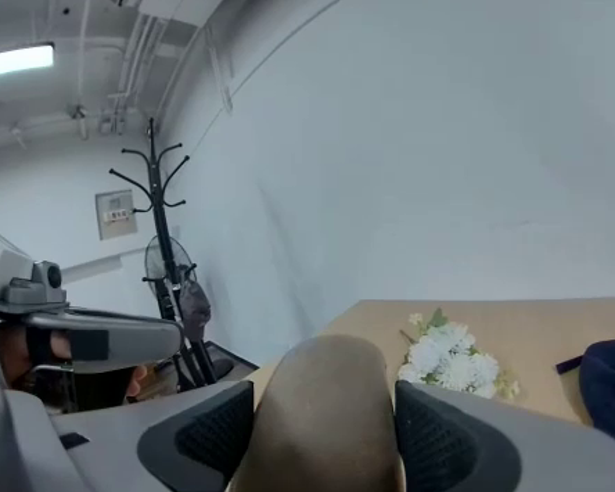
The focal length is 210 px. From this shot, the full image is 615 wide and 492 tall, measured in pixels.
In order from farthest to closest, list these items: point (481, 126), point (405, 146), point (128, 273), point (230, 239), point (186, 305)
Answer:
1. point (128, 273)
2. point (230, 239)
3. point (186, 305)
4. point (405, 146)
5. point (481, 126)

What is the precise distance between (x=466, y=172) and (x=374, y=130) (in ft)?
1.241

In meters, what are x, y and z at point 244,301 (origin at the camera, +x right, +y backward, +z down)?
(-0.532, -1.680, 0.453)

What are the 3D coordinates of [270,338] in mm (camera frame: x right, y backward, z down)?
(-293, -1511, 710)

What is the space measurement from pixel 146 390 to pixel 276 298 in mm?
1966

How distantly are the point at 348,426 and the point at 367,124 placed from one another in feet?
3.097

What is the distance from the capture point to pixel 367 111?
77.6 centimetres

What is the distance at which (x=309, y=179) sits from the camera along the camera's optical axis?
1024 mm

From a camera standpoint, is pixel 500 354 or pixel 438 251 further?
pixel 438 251

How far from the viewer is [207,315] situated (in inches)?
36.38

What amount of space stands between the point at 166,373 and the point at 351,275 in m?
2.576

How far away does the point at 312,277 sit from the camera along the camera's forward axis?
3.618 ft

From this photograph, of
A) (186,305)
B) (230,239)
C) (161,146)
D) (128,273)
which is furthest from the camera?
(161,146)

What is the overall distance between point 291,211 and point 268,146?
1.410 feet

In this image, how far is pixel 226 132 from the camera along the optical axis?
1.495 metres

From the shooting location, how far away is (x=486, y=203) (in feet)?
1.764

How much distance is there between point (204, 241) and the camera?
2055 mm

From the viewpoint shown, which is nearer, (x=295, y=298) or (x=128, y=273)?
(x=295, y=298)

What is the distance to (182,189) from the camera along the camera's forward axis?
2328mm

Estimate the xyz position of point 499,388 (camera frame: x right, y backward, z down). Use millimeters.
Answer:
(293, -198, 207)

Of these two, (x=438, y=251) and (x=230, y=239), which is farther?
(x=230, y=239)

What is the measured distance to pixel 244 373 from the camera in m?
1.869

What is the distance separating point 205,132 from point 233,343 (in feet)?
6.855
